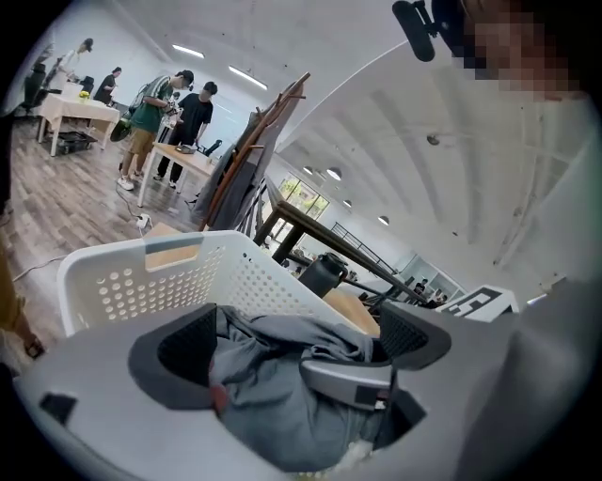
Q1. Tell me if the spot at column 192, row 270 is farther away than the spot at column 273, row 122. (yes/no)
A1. no

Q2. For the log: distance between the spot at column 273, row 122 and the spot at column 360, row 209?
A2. 5.72 metres

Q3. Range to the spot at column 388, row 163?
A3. 3.65 metres

